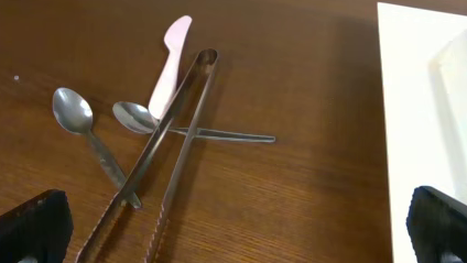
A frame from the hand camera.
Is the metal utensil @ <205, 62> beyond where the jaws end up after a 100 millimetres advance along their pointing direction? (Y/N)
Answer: Y.
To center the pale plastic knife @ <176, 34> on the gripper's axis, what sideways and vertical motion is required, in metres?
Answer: It's 0.077 metres to the left and 0.063 metres down.
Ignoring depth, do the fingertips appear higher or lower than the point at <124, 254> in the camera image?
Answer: The fingertips are higher in the camera image.
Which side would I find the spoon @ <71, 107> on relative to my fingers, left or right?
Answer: Left, I think.
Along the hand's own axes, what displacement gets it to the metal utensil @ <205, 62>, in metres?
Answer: In the end effector's frame, the offset from the fingertips to the metal utensil @ <205, 62> is 0.040 metres to the left, 0.077 metres down and 0.280 metres forward.
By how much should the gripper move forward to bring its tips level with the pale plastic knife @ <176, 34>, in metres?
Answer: 0.327 metres along the approach axis.
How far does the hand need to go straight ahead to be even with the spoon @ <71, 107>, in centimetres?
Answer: It's 18.9 centimetres.
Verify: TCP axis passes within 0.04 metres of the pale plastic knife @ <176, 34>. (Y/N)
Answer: N.
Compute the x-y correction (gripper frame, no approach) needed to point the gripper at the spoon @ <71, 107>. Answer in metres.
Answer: In the gripper's own frame, pointing the fingers straight at the spoon @ <71, 107> calls for a shift of 0.144 metres to the left and 0.080 metres down.
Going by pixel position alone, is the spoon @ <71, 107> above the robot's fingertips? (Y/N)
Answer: Y.
